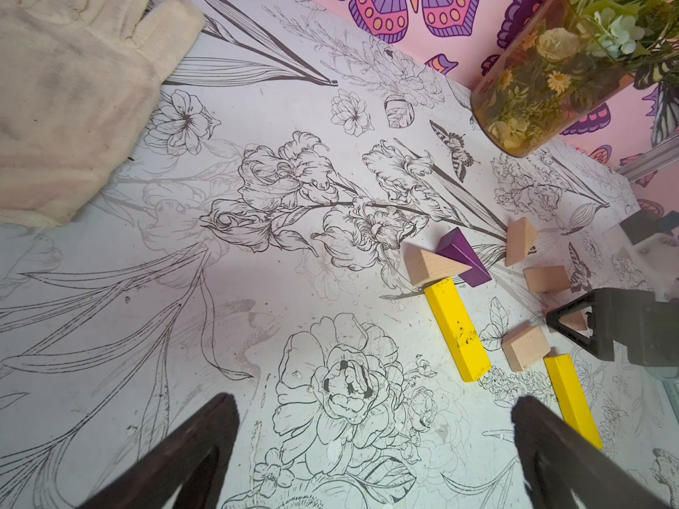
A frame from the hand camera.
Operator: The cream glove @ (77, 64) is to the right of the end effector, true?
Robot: No.
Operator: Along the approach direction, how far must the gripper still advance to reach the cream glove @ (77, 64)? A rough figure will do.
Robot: Around 18 centimetres.
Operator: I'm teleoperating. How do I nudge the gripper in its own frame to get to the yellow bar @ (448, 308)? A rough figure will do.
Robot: Right: 7 centimetres / down: 9 centimetres / forward: 16 centimetres.
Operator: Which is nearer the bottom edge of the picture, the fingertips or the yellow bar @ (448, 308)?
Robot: The fingertips.
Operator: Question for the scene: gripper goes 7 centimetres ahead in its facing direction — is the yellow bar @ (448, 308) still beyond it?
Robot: Yes.
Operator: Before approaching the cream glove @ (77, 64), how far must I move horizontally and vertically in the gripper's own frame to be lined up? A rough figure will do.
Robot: Left: 22 centimetres / up: 11 centimetres.
